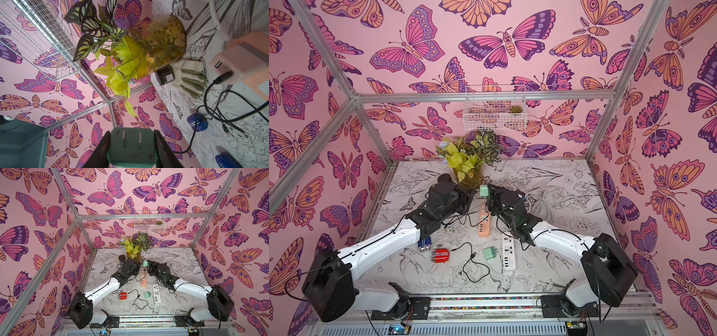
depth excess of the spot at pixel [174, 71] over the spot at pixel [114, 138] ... 0.290m
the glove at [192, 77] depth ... 0.287m
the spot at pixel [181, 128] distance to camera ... 0.527m
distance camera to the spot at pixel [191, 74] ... 0.283m
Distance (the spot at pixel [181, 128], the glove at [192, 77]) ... 0.360m
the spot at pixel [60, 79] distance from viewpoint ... 0.300m
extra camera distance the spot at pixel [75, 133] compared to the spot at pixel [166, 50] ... 0.469m
